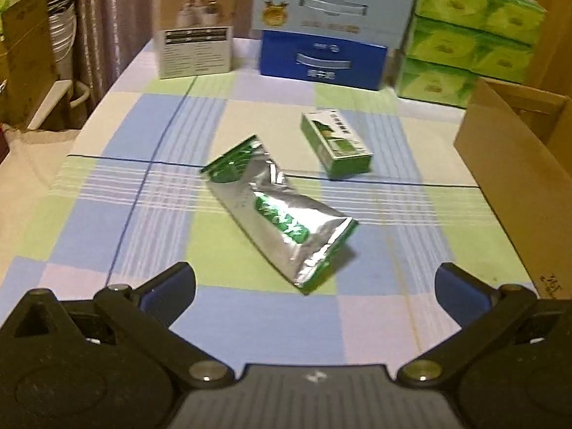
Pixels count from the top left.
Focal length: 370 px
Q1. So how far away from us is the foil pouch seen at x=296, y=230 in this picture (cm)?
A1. 34.6 cm

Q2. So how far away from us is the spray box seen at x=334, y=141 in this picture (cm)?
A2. 47.9 cm

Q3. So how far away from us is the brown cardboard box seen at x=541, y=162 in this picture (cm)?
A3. 37.1 cm

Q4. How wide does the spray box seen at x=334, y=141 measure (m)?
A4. 0.062 m

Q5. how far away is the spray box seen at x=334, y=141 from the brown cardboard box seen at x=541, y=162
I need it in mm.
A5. 265 mm

